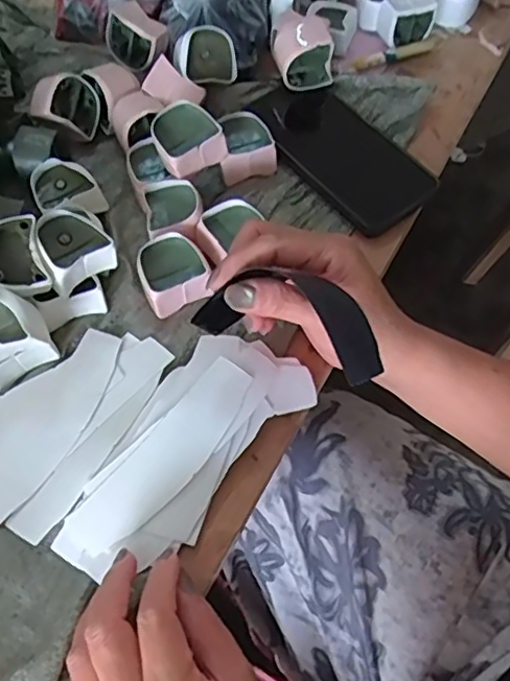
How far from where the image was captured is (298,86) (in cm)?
52.5

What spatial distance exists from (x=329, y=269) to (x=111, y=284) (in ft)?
0.550

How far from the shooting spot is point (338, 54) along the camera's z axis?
0.573 m

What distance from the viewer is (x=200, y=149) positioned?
45.5cm

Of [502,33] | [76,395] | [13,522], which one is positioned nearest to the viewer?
[13,522]

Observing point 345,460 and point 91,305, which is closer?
point 91,305

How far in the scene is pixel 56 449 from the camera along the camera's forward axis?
1.265 ft

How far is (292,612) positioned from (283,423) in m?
0.252

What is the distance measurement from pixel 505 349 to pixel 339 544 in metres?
0.686

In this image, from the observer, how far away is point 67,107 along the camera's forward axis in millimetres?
502

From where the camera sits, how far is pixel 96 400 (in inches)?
15.86

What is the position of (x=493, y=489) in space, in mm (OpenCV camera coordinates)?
(198, 124, 512)

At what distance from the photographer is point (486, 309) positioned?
4.074ft

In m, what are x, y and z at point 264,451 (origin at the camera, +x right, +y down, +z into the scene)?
(0.006, 0.070, 0.390)

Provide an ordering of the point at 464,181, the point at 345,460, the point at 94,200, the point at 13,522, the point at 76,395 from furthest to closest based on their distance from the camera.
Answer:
the point at 464,181 > the point at 345,460 > the point at 94,200 > the point at 76,395 > the point at 13,522

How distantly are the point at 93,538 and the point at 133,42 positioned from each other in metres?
0.414

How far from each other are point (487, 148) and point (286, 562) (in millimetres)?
1197

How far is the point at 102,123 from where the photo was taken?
52.4 centimetres

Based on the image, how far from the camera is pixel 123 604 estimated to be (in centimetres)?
30.8

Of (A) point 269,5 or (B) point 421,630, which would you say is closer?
(B) point 421,630

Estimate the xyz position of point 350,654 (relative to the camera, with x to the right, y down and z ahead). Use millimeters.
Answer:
(77, 254, 498)

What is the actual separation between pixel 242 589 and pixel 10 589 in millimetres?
354

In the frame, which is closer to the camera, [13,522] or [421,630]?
[13,522]
